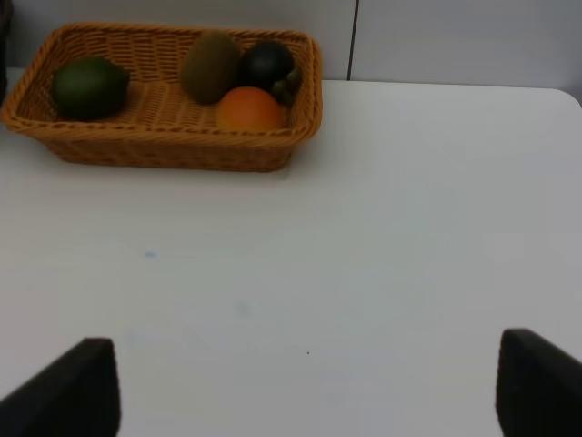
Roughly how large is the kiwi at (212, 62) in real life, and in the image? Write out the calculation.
Actual span ≈ 8.8 cm
Edge pixels: (194, 99), (227, 34)
Span in the image = √((227 - 194)² + (99 - 34)²) = 73 px
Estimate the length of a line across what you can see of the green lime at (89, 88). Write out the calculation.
Actual span ≈ 8.3 cm
Edge pixels: (52, 88), (126, 88)
Span in the image = 126 - 52 = 74 px
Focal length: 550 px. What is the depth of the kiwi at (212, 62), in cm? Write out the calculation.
Distance from the camera = focal length · actual span / span in the image = 550 · 8.8 / 73 = 66.3 cm
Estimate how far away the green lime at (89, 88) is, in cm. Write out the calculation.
Distance from the camera = focal length · actual span / span in the image = 550 · 8.3 / 74 = 61.7 cm
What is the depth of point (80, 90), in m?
0.628
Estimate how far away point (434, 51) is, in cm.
70.9
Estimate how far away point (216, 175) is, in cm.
60.5
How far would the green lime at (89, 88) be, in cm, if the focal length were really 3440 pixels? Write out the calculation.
Distance from the camera = focal length · actual span / span in the image = 3440 · 8.3 / 74 = 385.8 cm
